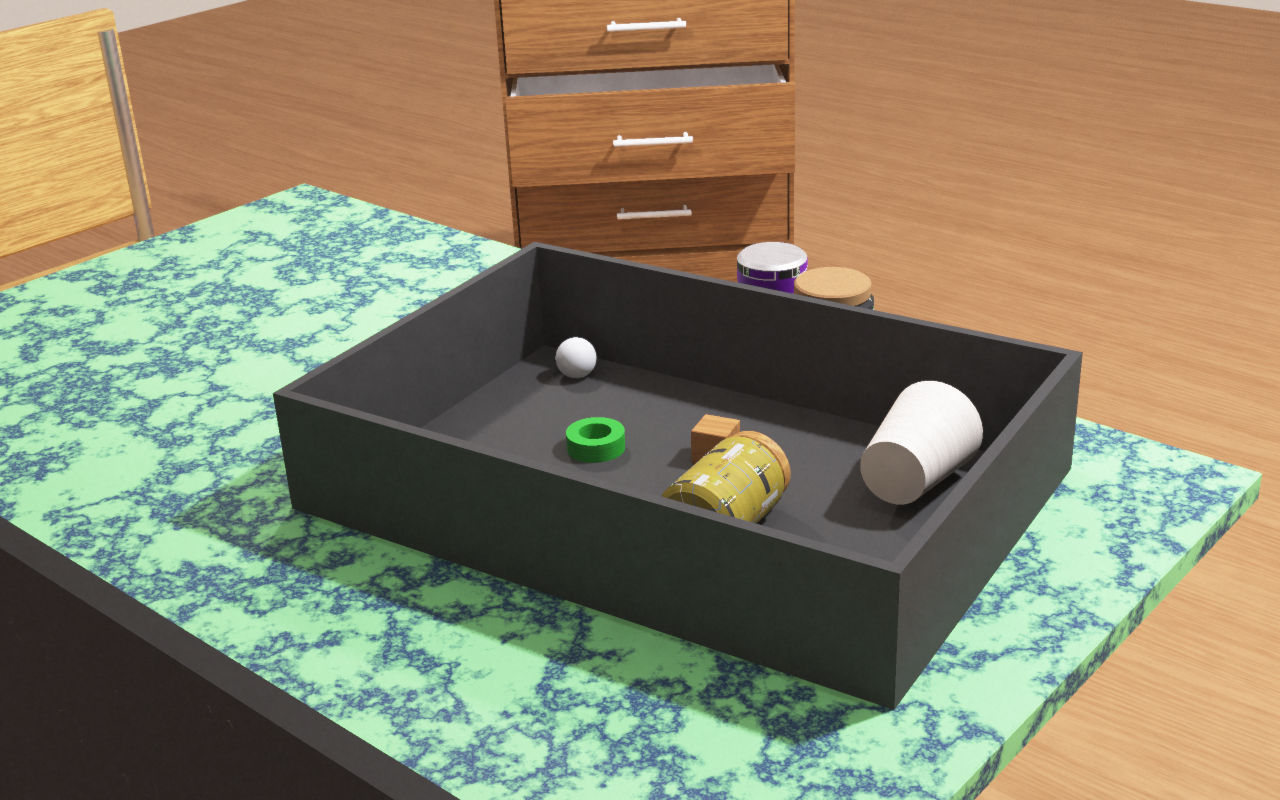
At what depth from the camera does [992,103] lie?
15.331ft

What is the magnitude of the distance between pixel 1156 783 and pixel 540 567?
44.27 inches

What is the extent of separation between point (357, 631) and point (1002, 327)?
227.8 cm

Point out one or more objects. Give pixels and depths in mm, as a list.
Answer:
- cup (921, 442): 1354 mm

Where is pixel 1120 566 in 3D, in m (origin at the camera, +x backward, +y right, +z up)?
(-1.304, 0.400, -0.139)

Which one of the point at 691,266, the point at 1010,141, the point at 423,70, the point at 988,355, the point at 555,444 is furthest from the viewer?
the point at 423,70

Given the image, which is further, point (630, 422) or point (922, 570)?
point (630, 422)

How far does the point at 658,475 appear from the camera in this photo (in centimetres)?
146.3

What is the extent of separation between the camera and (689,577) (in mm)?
1207

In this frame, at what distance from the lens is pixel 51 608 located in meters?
0.96

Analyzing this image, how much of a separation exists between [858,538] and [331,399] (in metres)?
0.50

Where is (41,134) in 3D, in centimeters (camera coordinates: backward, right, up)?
(-247.9, -94.8, 42.1)

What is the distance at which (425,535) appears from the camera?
4.451 ft

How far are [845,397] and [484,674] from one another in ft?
1.67

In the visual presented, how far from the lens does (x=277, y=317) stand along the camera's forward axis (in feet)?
6.01

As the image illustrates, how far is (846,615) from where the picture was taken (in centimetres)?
113.8

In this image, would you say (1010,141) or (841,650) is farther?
(1010,141)

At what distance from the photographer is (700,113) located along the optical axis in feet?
8.61
